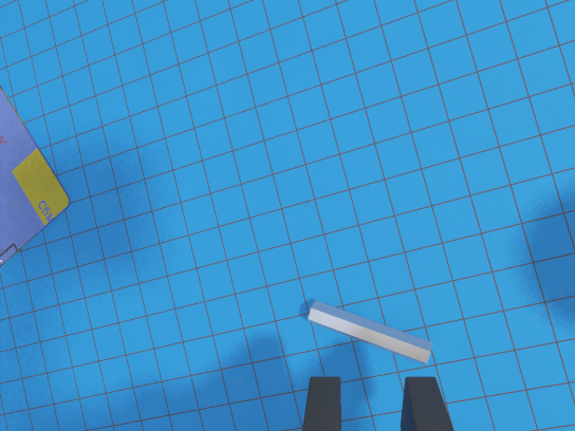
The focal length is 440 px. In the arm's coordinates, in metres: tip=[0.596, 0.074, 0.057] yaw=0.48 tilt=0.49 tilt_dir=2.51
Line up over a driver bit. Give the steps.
Driver bit: at (370, 332)
Where the gripper would land: (384, 362)
Offset right in the picture ≈ -0.003 m
Offset up in the picture ≈ 0.011 m
Picture right, in the arm's axes = (cos(yaw), sin(yaw)) = (cos(0.48), sin(0.48)) = (0.887, 0.462)
Picture up, in the arm's axes = (-sin(yaw), cos(yaw)) = (-0.462, 0.887)
Move = offset right × picture right + offset up × picture up = -0.003 × (0.887, 0.462) + 0.011 × (-0.462, 0.887) = (-0.008, 0.008) m
Target = tip + move = (0.596, 0.074) + (-0.008, 0.008) = (0.588, 0.082) m
Distance to move = √((-0.008)² + 0.008²) = 0.011 m
Lined up already (within 0.02 m)? 0.011 < 0.02, so yes
